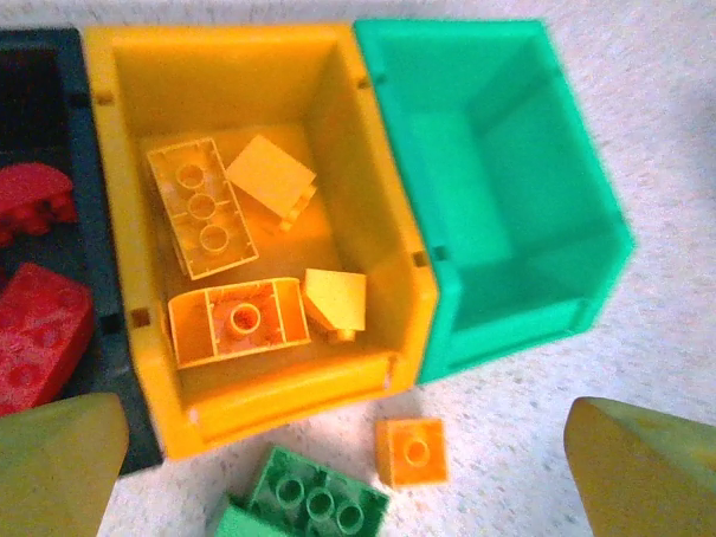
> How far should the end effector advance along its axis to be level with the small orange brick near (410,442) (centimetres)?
9.9
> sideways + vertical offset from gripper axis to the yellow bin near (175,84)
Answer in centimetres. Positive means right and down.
-8.1, -4.5
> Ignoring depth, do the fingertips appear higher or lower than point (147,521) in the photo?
higher
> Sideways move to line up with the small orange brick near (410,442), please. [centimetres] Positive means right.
3.4
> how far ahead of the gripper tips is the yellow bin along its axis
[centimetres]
16.3
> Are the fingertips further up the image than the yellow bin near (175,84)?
no
